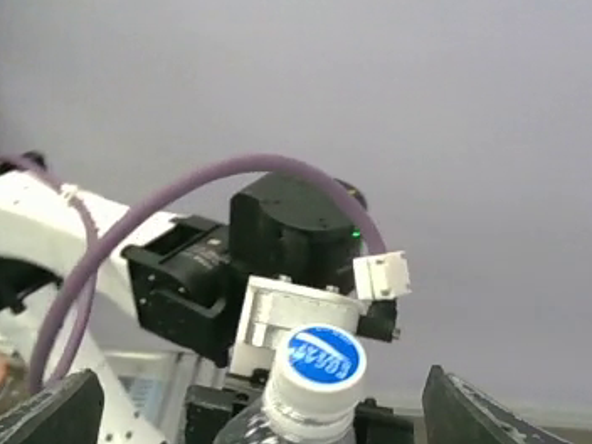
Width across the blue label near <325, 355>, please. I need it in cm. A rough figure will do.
2 cm

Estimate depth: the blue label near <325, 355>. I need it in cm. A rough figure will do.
21 cm

